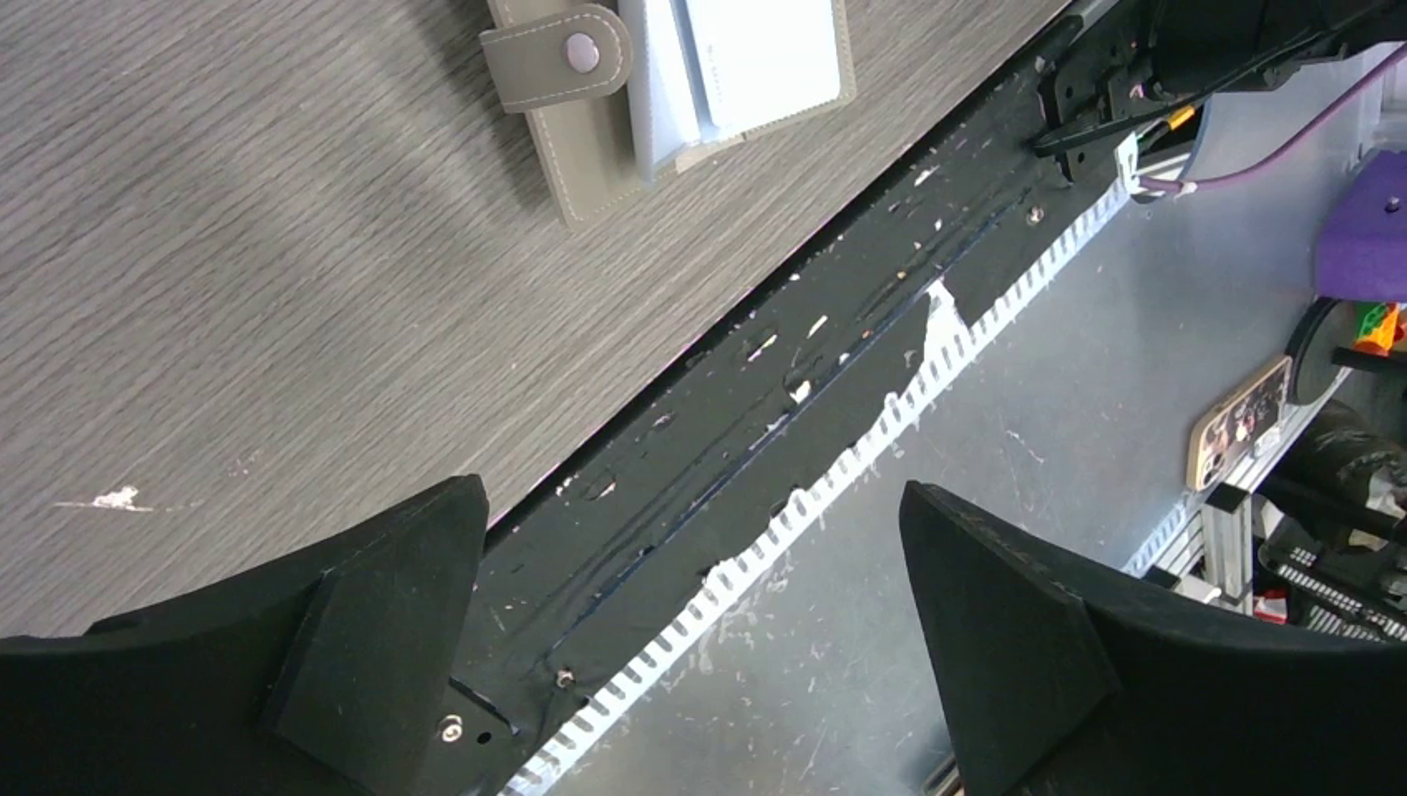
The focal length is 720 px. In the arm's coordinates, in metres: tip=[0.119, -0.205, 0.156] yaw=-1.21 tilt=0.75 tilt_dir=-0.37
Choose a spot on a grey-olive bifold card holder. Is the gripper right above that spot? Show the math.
Grey-olive bifold card holder: pixel (715, 57)
Where the gripper would land: (486, 338)
Offset right in the picture ≈ 0.088 m
Offset up in the picture ≈ 0.099 m
Picture right, in the arm's axes = (cos(yaw), sin(yaw)) = (cos(-1.21), sin(-1.21)) = (0.353, -0.936)
Picture up, in the arm's axes = (-sin(yaw), cos(yaw)) = (0.936, 0.353)
Move = offset right · picture right + offset up · picture up = 0.088 · (0.353, -0.936) + 0.099 · (0.936, 0.353) = (0.124, -0.047) m
Target = tip + move = (0.119, -0.205) + (0.124, -0.047) = (0.243, -0.252) m
Length of the move = √(0.124² + (-0.047)²) = 0.133 m
Lined up (within 0.02 m)? 0.133 ≥ 0.02, so no
